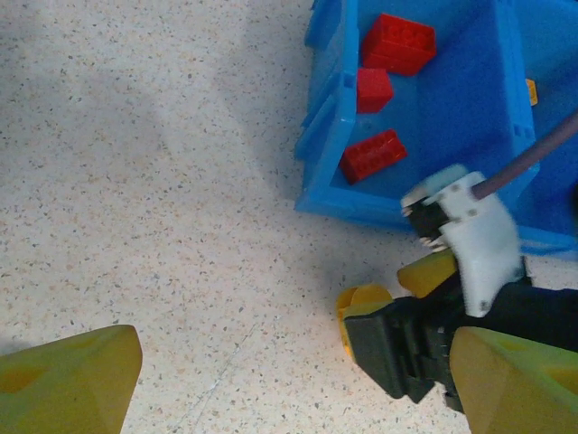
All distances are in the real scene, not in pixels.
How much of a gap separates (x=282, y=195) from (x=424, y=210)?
0.494 ft

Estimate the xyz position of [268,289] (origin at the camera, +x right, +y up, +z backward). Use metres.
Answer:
(-0.017, -0.061, -0.293)

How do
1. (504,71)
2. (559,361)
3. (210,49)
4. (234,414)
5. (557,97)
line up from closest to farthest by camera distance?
(559,361)
(234,414)
(504,71)
(210,49)
(557,97)

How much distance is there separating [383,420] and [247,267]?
170mm

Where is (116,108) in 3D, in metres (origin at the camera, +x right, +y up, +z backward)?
(-0.147, 0.092, -0.298)

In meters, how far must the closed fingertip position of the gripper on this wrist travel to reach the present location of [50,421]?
0.054

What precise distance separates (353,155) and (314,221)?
2.75 inches

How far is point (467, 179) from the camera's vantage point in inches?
7.31

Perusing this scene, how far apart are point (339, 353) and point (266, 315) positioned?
0.070m

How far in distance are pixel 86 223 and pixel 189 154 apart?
0.099 m

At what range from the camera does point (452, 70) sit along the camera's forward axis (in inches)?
13.60

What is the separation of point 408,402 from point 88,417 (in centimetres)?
29.4

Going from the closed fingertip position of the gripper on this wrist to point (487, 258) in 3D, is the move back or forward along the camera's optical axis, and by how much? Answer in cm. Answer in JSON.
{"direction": "forward", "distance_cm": 9.1}

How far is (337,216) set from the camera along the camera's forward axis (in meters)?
0.295

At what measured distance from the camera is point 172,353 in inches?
10.19

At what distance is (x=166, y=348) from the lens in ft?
0.849

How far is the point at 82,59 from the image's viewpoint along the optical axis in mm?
301

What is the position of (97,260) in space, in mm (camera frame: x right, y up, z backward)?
(-144, -33, -262)

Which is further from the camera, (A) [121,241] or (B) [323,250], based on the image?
(B) [323,250]

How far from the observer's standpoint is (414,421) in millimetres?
296

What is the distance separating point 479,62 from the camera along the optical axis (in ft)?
1.023

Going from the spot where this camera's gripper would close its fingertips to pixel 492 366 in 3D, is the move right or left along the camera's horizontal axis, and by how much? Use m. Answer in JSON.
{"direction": "right", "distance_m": 0.043}

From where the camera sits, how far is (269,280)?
0.968 ft

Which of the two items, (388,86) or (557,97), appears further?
(557,97)

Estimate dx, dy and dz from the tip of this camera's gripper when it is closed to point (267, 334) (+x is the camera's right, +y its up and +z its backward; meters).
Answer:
(-0.018, -0.060, -0.190)

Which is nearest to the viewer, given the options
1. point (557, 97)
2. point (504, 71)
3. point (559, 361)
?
point (559, 361)

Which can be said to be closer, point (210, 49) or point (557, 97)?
point (210, 49)
